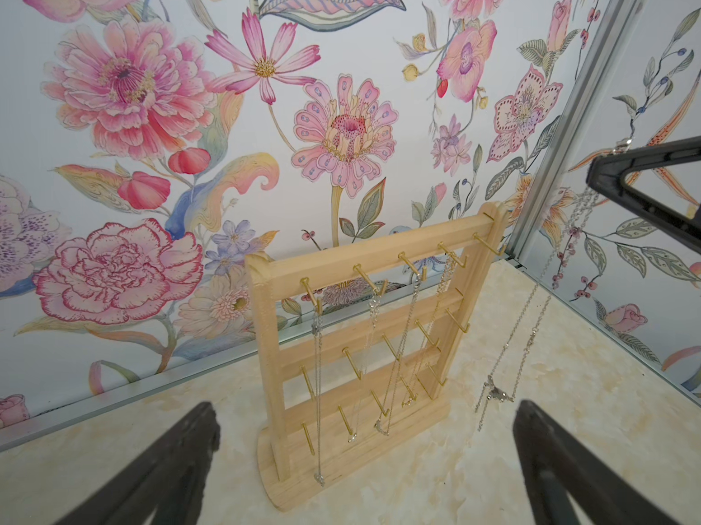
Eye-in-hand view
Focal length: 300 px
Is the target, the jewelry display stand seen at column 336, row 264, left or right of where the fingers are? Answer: left
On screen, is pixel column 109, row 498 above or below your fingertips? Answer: below
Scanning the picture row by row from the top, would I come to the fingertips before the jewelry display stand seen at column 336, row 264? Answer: no
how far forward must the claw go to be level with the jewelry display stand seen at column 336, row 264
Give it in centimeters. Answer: around 12.2 cm
